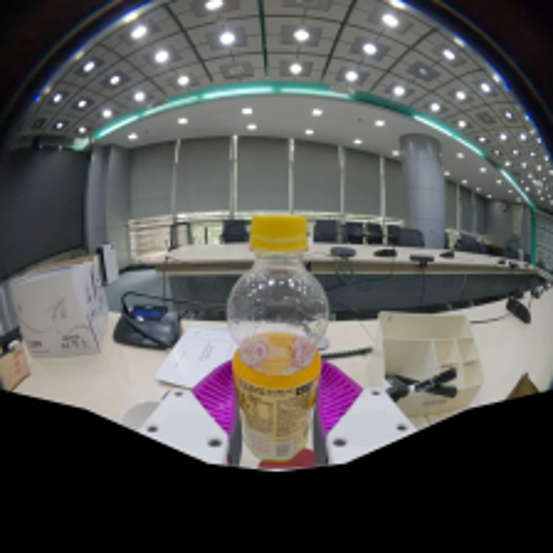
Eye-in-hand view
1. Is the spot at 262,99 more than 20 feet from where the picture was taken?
no
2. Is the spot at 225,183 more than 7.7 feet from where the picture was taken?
yes
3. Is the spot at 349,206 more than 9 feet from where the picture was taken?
yes
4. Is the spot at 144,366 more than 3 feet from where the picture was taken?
no
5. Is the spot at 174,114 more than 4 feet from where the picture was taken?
yes
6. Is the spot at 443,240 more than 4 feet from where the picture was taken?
yes
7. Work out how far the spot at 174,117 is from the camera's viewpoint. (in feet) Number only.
8.9
